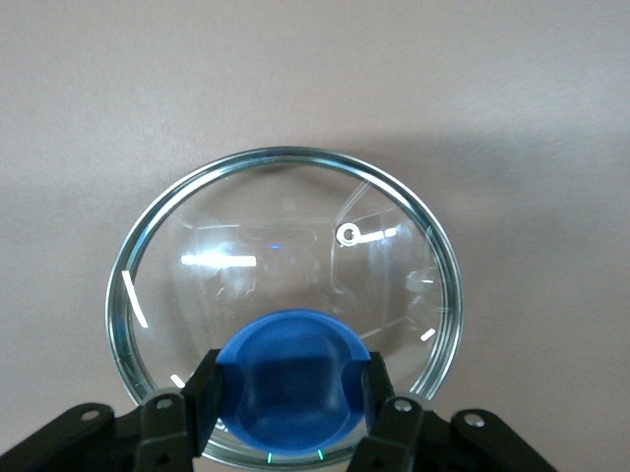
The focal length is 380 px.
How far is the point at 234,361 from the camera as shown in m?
0.140

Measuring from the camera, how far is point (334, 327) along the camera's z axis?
142 millimetres

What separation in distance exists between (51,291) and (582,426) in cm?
33.9

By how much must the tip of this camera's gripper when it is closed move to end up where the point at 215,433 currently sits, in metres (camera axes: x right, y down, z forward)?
(-0.041, 0.035, 0.026)

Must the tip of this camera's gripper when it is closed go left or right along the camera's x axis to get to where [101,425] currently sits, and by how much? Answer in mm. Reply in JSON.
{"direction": "left", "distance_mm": 48}

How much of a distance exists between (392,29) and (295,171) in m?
0.088

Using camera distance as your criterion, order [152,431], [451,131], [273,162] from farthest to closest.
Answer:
1. [451,131]
2. [273,162]
3. [152,431]

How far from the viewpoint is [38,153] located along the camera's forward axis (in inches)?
7.86

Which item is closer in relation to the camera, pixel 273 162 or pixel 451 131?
pixel 273 162

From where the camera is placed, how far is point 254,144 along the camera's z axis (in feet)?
0.669

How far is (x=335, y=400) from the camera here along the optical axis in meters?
0.144

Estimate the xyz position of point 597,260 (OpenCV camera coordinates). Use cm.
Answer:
(16.7, 1.2, 22.6)

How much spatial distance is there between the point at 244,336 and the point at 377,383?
1.98 inches

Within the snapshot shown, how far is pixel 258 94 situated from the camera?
0.199 m

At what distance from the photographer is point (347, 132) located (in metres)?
0.205

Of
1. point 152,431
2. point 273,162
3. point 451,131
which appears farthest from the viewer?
point 451,131

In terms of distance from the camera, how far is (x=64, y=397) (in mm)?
228

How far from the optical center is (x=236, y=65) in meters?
0.196

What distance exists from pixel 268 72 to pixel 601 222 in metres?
0.209

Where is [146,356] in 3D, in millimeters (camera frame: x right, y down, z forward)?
(-99, 67, 218)

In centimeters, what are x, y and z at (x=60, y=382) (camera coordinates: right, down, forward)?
(-15.4, 8.5, 22.6)

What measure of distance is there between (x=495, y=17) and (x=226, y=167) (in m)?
0.159

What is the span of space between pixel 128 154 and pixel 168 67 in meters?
0.050

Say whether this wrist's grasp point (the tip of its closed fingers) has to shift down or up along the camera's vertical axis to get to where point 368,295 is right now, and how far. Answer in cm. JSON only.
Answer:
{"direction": "up", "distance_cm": 3.1}

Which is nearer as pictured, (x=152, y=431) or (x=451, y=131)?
(x=152, y=431)

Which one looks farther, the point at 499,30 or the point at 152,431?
the point at 499,30

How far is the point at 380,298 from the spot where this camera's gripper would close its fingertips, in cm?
7.6
